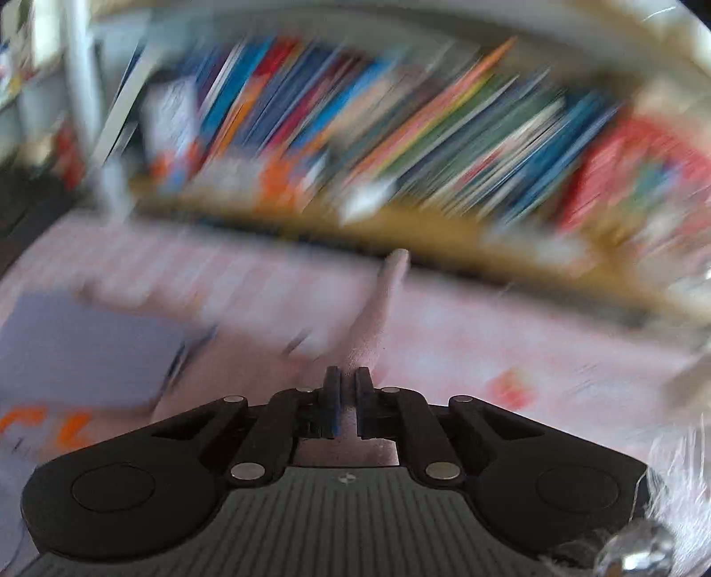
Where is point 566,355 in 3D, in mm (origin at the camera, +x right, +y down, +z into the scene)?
(193, 51, 239)

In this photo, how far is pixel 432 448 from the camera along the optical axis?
2.53 inches

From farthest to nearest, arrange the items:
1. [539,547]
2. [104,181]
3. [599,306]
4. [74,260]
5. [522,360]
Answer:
[104,181] → [74,260] → [599,306] → [522,360] → [539,547]

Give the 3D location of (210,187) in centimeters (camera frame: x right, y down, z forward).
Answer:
(-16.4, -13.4, 37.0)

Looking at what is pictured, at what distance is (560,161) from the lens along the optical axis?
28.5 cm

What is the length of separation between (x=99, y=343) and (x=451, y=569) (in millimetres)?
305

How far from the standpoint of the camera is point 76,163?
42.0cm

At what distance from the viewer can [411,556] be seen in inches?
1.43

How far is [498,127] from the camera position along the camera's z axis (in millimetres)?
290

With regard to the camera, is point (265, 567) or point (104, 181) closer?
point (265, 567)

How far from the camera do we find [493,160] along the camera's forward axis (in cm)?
31.5

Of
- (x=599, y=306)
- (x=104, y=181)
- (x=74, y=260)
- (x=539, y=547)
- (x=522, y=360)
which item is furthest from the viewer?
(x=104, y=181)

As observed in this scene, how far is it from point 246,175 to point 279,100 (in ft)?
0.316

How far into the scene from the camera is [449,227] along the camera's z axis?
0.320 meters

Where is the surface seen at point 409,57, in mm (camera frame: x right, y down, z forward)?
(67, -246, 272)

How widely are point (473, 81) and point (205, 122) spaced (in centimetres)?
32.2

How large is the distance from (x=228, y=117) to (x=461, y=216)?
30.0 cm

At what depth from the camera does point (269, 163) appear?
34.9 centimetres

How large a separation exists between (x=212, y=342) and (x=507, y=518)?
23.4 centimetres

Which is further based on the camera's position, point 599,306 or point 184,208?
point 184,208

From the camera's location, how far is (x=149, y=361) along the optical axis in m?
0.225

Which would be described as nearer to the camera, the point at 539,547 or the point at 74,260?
the point at 539,547

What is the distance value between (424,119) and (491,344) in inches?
9.32
